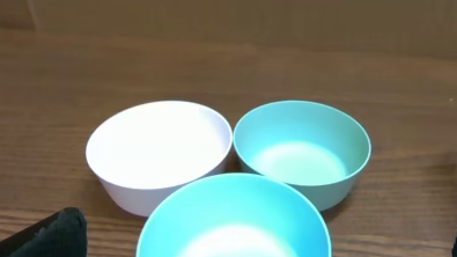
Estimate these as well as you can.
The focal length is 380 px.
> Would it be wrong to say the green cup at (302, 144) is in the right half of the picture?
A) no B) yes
A) no
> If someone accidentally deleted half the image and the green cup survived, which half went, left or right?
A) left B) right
A) left
